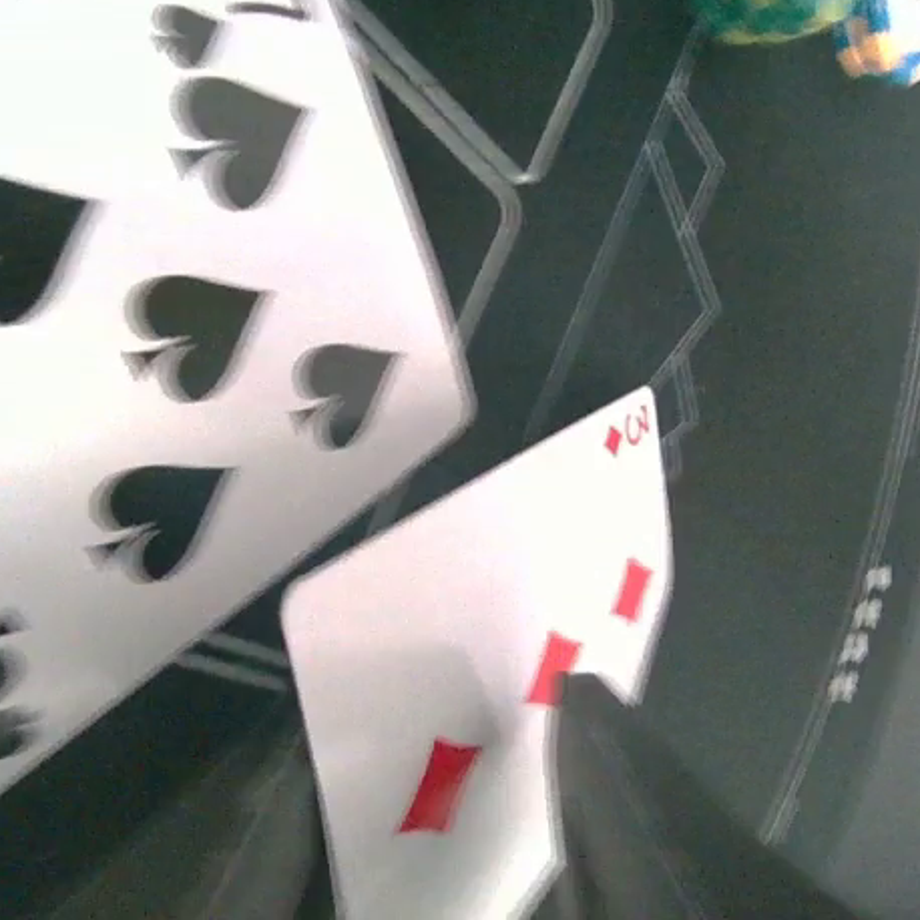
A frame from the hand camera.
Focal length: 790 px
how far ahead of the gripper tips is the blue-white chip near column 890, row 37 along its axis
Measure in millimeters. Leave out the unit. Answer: 115
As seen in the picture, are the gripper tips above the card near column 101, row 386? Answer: no
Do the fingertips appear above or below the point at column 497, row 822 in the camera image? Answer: above
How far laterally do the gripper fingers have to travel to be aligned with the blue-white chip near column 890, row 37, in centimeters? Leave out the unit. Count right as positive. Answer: 9
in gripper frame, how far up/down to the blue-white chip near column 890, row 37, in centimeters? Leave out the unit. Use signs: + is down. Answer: -8
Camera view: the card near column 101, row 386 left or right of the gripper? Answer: left
